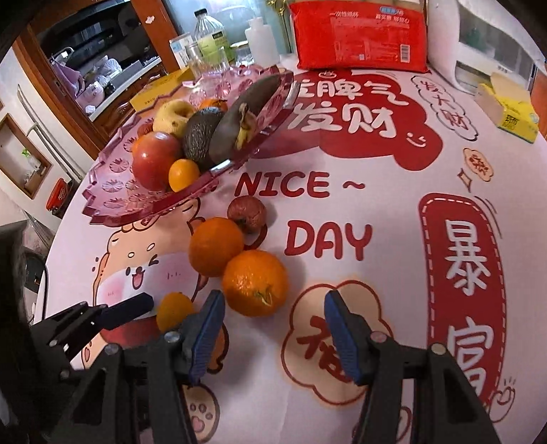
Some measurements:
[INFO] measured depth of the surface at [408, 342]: 11 cm
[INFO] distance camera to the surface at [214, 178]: 13 cm
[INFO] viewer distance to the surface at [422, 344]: 11 cm
